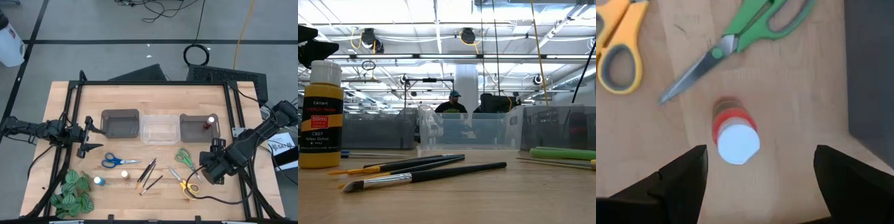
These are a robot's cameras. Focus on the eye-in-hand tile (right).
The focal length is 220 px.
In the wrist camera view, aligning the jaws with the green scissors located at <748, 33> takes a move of 0 cm to the left and 6 cm up.
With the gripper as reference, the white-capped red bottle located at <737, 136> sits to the left.
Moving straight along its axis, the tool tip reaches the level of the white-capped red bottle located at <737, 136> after 3 cm.
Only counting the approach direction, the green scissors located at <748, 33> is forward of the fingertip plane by 12 cm.
